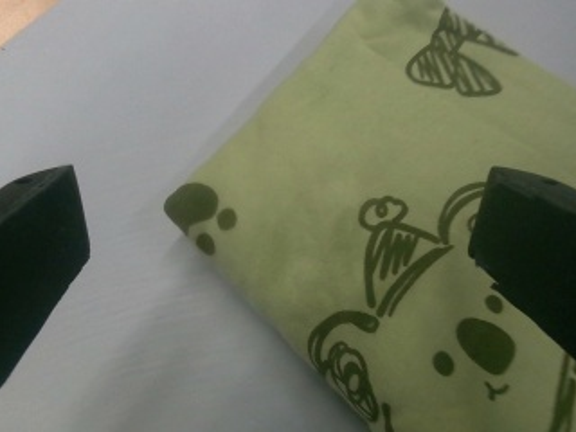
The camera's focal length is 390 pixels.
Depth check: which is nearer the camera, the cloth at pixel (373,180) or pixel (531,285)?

Pixel (531,285)

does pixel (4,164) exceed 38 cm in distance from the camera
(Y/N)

N

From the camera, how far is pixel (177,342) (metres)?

Around 0.140 m

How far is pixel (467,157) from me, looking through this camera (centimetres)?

Around 13.4 cm

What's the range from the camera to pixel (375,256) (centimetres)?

Around 11.8 cm

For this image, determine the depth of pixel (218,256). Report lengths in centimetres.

Around 12.9 cm

